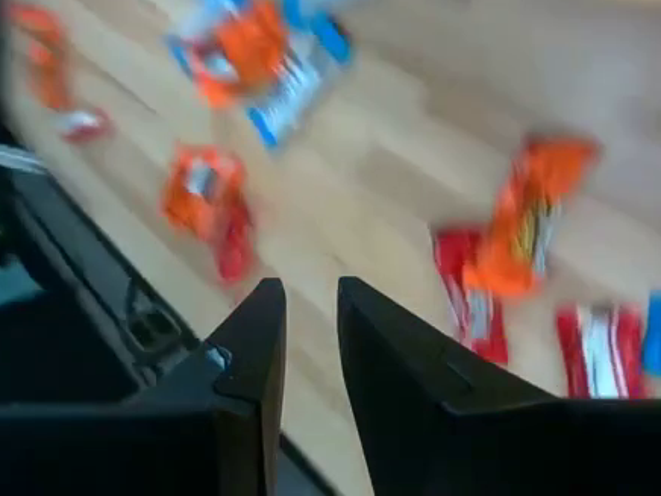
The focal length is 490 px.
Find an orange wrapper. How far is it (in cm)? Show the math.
Position in the image: (505, 270)
Edges: (494, 293), (566, 137)
Size in the image = √((566 − 494)² + (293 − 137)²) = 172 px
True size ≈ 8.4 cm
Depth = focal length × true size / size in the image = 490 × 8.4 / 172 = 23.9 cm
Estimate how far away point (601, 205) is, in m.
0.213
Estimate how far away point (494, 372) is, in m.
0.066
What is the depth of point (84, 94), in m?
0.454
